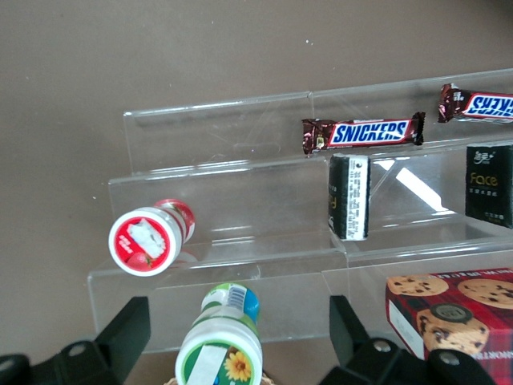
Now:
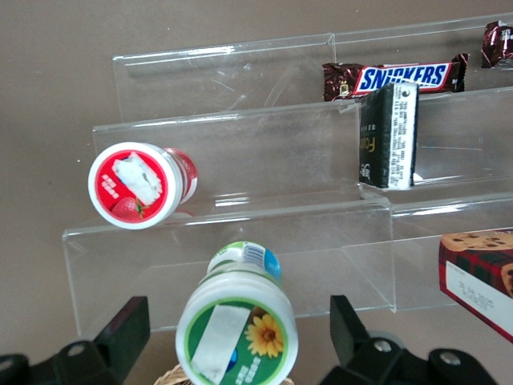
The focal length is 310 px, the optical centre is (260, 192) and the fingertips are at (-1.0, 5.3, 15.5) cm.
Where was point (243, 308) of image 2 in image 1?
[222, 347]
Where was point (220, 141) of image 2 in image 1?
[214, 191]
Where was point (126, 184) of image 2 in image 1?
[137, 242]
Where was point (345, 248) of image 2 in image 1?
[311, 287]
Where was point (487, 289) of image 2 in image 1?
[410, 327]
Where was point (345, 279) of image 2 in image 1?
[311, 312]
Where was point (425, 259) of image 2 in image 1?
[378, 294]
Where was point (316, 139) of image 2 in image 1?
[293, 190]
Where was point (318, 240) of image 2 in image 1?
[290, 281]
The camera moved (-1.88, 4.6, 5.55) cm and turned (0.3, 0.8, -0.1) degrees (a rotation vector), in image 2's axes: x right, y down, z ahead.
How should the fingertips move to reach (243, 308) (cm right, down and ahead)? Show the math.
In image 1: (222, 347)
Lens distortion: small
Corrected for the turn = (222, 347) rotated by (-0.3, -0.8, 0.1) degrees = (217, 349)
Shift in y = 349 - 308 = 41 px
Pixels from centre = 349 - 192 = 157 px
Depth = (focal length × move down - pixels from centre × move ahead) / shift = (310 × 4.6 - 157 × 5.55) / 41 = (1426 - 871.35) / 41 = 554.65 / 41 = 13.5 cm
Right of the camera = (x - centre x) × depth / focal length = (243 - 260) × 13.5 / 310 = -0.7 cm
Down from the camera = (y - centre y) × depth / focal length = (308 - 192) × 13.5 / 310 = 5.1 cm
From the fingertips = (right, down, depth) - fingertips = (-0.7, 5.1, 13.5) - (-1.0, 5.3, 15.5) = (0.3, -0.2, -2.0) cm
Would closing now pinch that exact spot? yes
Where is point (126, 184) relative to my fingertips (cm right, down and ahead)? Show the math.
In image 1: (137, 242)
Lens distortion: small
Corrected for the turn = (137, 242) rotated by (-0.3, -0.8, 0.1) degrees = (132, 244)
Shift in y = 244 - 184 = 60 px
Pixels from centre = 244 - 192 = 52 px
Depth = (focal length × move down - pixels from centre × move ahead) / shift = (310 × 4.6 - 52 × 5.55) / 60 = (1426 - 288.6) / 60 = 1137.4 / 60 = 19.0 cm
Right of the camera = (x - centre x) × depth / focal length = (126 - 260) × 19.0 / 310 = -8.2 cm
Down from the camera = (y - centre y) × depth / focal length = (184 - 192) × 19.0 / 310 = -0.5 cm
From the fingertips = (right, down, depth) - fingertips = (-8.2, -0.5, 19.0) - (-1.0, 5.3, 15.5) = (-7.2, -5.8, 3.5) cm
Would closing now pinch that exact spot? no
